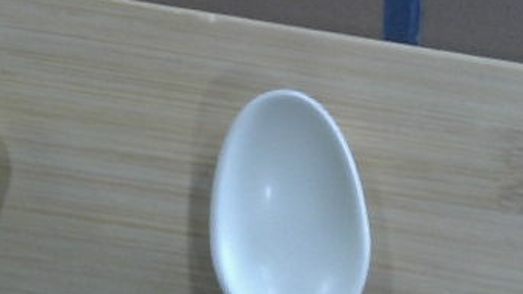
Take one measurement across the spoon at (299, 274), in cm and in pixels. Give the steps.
Actual size ≈ 3.2 cm
Edges: (217, 274), (365, 274)
Size in the image = 365 − 217 = 148 px
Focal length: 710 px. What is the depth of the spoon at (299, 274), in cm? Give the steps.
Distance from the camera = focal length × actual size ÷ size in the image = 710 × 3.2 ÷ 148 = 15.4 cm
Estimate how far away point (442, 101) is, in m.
0.17
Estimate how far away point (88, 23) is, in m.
0.17
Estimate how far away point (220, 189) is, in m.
0.15
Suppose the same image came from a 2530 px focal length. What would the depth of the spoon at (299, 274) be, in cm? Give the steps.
Distance from the camera = focal length × actual size ÷ size in the image = 2530 × 3.2 ÷ 148 = 54.7 cm
